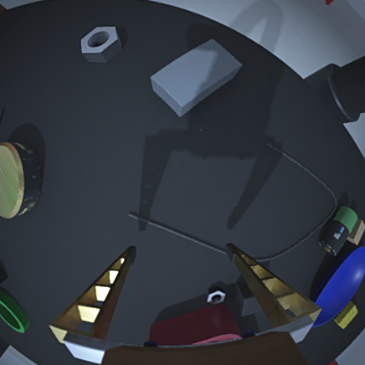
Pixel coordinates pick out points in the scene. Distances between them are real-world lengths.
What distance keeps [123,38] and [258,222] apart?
25.3 cm

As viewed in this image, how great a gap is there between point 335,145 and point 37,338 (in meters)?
0.66

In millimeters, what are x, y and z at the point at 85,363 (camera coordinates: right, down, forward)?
(-204, 387, 177)

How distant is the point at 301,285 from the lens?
18.5cm

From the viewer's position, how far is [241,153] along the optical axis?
0.528 ft

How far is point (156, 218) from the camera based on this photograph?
0.16 m

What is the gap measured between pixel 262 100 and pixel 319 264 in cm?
24.2

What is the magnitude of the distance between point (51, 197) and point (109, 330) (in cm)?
20.4

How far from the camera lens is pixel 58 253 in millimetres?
156

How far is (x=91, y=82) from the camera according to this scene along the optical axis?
0.14 meters

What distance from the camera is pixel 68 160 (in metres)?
0.15

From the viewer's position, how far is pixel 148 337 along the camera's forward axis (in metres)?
0.17

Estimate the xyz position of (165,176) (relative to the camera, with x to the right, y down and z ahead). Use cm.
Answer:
(-1.6, -0.5, 15.8)

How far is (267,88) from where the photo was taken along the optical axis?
157 millimetres

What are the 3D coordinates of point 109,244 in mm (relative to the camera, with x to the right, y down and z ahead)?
(-75, 64, 159)

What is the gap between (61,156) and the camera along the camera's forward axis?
14.8cm

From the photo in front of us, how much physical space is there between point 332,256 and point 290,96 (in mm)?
241

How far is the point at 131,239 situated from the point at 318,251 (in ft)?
0.83
